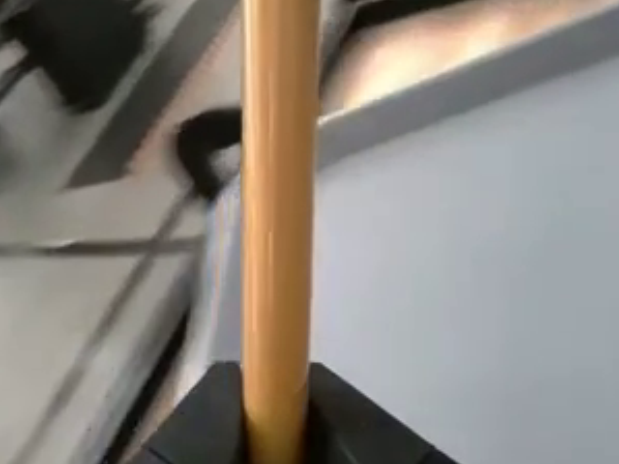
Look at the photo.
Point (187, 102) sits 282.3 cm from the camera.
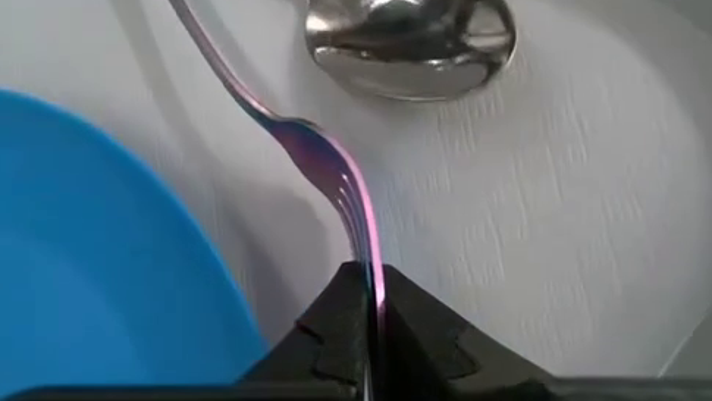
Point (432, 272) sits 12.5 cm from the camera.
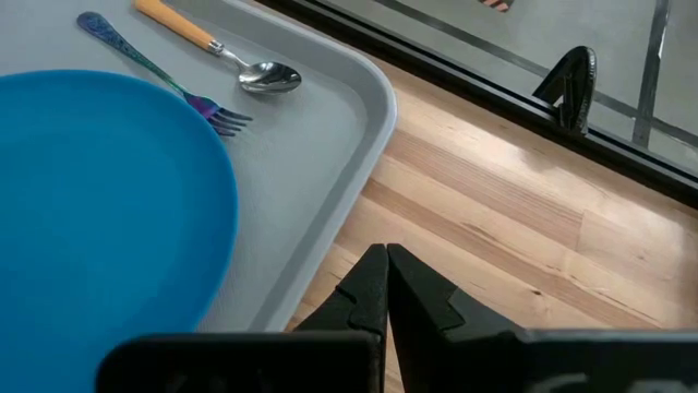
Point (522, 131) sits 32.5 cm from the camera.
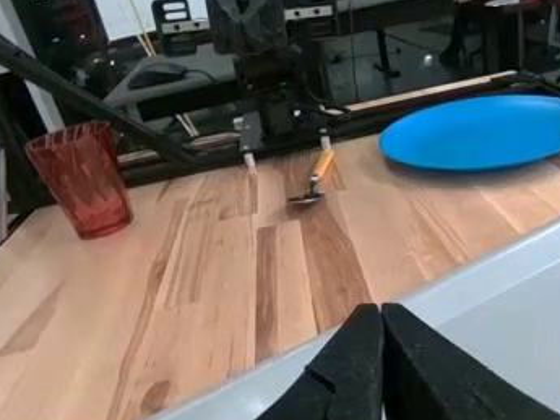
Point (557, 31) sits 320.5 cm from the camera.
